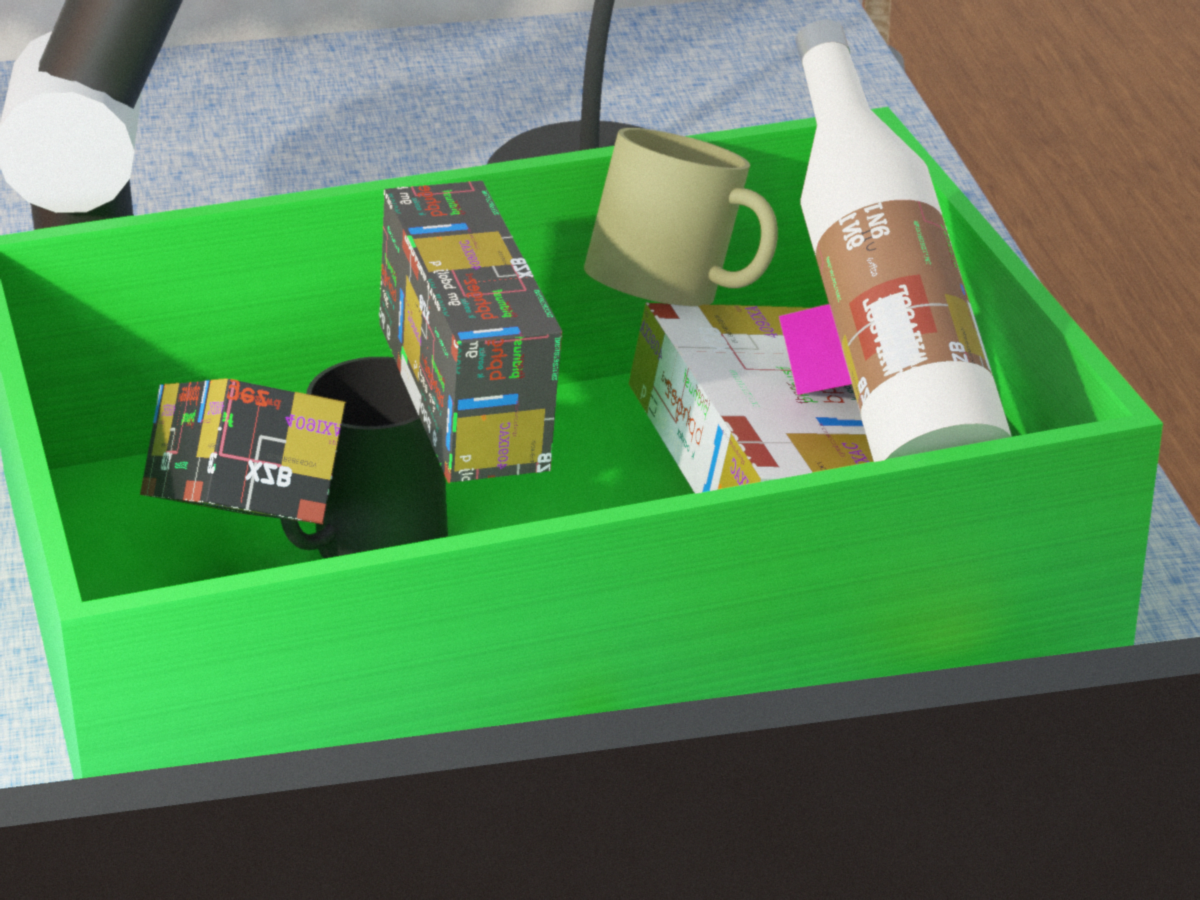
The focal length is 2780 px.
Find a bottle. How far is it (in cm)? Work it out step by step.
Pixel: (890, 271)
Edges: (816, 256), (943, 220)
Apparent size = sqrt((943 - 816)^2 + (256 - 220)^2) = 132 px
Physical size: about 7.5 cm
Depth = focal length * physical size / apparent size = 2780 * 7.5 / 132 = 158.0 cm
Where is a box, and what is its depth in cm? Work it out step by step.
Pixel: (243, 449)
Edges: (230, 511), (254, 384)
Apparent size = sqrt((254 - 230)^2 + (511 - 384)^2) = 129 px
Physical size: about 7.0 cm
Depth = focal length * physical size / apparent size = 2780 * 7.0 / 129 = 150.9 cm
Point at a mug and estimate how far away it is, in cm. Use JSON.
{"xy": [376, 466], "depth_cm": 163.7}
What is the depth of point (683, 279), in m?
1.714
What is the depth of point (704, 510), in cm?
145.5
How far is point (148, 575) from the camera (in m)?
1.684
